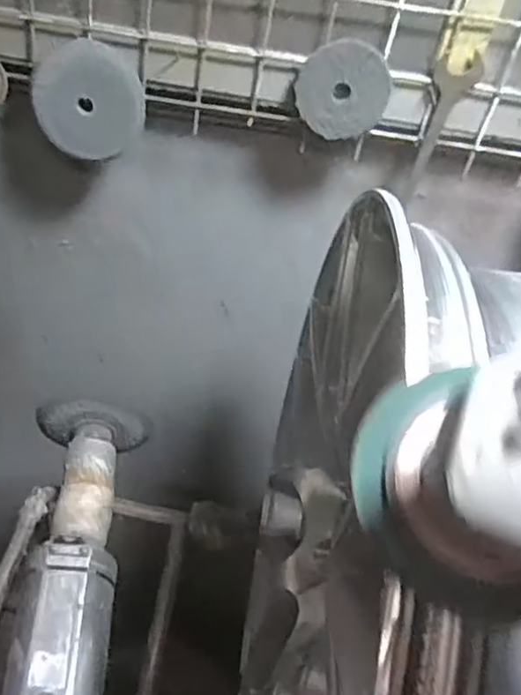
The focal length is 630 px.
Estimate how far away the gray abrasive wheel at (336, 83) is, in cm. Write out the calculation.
Edge pixels: (343, 38), (343, 140)
True size ≈ 9.2 cm
Size in the image = 140 − 38 = 102 px
Depth = focal length × true size / size in the image = 630 × 9.2 / 102 = 56.8 cm
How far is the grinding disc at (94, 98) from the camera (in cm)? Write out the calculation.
Edge pixels: (87, 38), (87, 160)
True size ≈ 11.8 cm
Size in the image = 160 − 38 = 122 px
Depth = focal length × true size / size in the image = 630 × 11.8 / 122 = 60.9 cm
